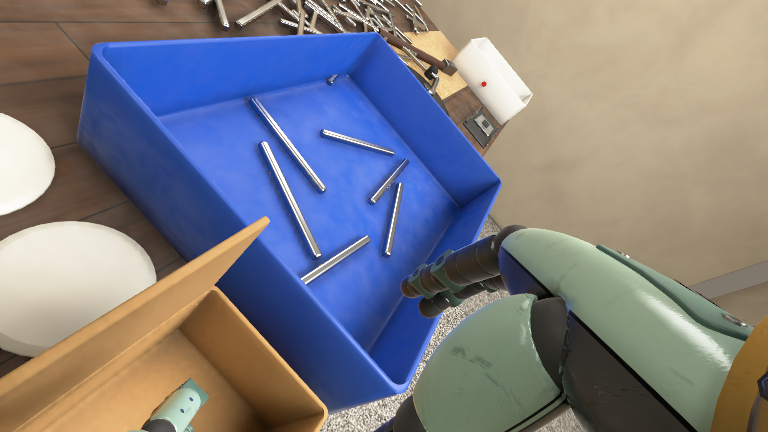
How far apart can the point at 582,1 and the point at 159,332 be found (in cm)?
244.5

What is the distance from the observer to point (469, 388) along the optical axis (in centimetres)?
7.3

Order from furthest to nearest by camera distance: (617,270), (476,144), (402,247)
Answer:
(476,144), (402,247), (617,270)

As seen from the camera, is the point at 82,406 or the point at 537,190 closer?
the point at 82,406

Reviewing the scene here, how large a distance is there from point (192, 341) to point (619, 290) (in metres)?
0.418

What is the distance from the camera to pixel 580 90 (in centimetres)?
213.5

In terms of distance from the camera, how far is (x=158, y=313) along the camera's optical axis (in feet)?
0.737

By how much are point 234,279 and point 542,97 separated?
2323 millimetres

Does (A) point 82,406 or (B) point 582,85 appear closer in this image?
(A) point 82,406

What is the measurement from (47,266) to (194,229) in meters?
0.128

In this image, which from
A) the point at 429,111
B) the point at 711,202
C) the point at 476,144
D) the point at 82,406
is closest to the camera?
the point at 82,406

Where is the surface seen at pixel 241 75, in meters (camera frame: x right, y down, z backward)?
(-0.222, -0.219, -0.557)

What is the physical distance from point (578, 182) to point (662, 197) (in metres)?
0.468

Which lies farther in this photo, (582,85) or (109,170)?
(582,85)

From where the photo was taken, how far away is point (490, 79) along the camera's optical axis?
1.512 meters

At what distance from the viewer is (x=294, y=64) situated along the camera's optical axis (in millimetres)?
652

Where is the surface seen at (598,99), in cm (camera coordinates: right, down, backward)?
(126.9, -68.9, -211.6)

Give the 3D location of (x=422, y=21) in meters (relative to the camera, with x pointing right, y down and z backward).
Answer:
(0.167, -0.841, -1.547)

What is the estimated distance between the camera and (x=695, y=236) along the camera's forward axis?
7.229 ft

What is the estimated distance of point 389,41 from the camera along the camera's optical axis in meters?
1.194

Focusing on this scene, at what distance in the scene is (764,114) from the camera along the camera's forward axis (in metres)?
1.837

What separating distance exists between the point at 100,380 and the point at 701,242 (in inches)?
114.41

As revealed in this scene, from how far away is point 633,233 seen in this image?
2.349 metres
